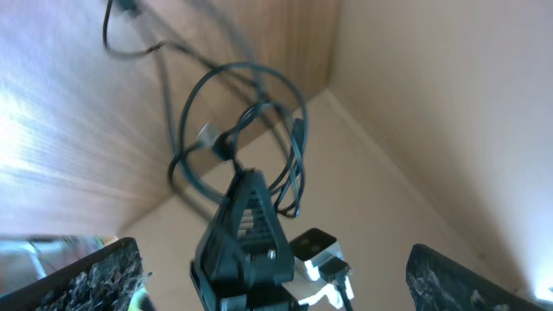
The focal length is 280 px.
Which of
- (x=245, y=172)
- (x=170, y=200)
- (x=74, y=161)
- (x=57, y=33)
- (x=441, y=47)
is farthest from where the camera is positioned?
(x=170, y=200)

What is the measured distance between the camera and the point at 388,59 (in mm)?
569

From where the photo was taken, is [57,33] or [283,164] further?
[283,164]

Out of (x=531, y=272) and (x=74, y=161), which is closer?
(x=74, y=161)

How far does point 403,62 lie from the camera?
1.767ft

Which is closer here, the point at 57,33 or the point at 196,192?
the point at 57,33

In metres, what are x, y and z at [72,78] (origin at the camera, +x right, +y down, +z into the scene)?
(-0.265, -0.101, 0.358)

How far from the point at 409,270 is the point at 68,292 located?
0.321 ft

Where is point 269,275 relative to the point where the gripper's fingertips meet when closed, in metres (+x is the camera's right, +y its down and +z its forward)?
(-0.005, 0.055, 0.112)

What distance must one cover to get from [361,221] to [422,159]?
22.7 cm

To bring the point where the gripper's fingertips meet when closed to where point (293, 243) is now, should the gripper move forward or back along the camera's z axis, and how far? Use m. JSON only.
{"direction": "forward", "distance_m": 0.181}

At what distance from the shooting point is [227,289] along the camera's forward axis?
7.44 inches

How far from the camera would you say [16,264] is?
187.7cm

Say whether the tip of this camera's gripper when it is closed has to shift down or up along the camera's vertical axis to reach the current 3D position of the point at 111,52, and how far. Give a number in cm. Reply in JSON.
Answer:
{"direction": "up", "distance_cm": 17.0}

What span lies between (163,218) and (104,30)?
1.981 feet

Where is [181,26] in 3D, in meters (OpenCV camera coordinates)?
(-0.137, -0.186, 0.399)

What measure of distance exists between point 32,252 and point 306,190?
2.249 metres

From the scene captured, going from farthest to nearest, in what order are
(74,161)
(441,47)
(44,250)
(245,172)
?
(44,250) > (74,161) > (441,47) > (245,172)

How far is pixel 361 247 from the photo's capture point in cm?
74.8

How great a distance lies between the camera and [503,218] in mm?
574

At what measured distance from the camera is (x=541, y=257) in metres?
0.556

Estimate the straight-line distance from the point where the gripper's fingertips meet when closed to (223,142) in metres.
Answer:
0.132

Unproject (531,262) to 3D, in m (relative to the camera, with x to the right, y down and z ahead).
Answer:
(0.540, 0.225, 0.588)

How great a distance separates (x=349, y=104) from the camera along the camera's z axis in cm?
83.8

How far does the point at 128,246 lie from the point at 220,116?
58.1 cm

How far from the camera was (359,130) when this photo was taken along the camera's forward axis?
0.832 meters

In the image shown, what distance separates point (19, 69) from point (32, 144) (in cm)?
13.4
